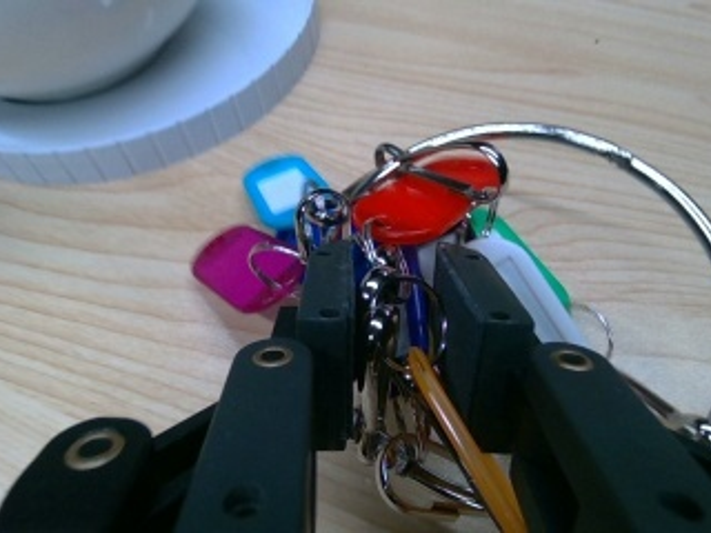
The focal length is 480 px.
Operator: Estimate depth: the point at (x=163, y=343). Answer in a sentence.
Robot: In this image, the depth of the point at (x=163, y=343) is roughly 13.4 centimetres.
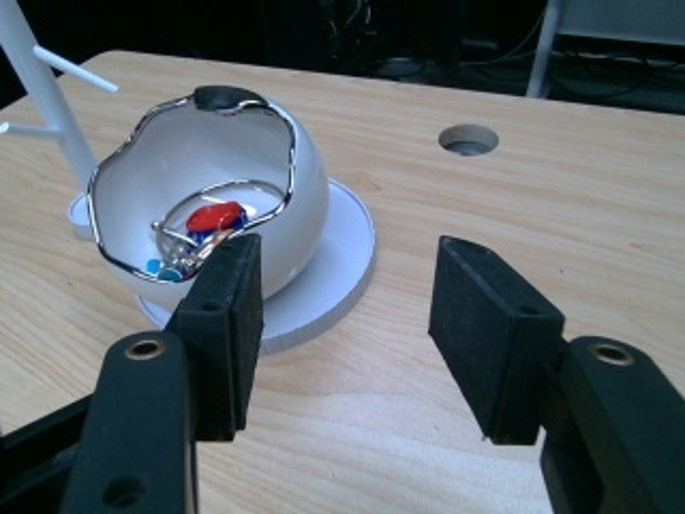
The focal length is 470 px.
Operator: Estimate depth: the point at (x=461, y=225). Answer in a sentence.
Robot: In this image, the depth of the point at (x=461, y=225) is roughly 33.4 centimetres.
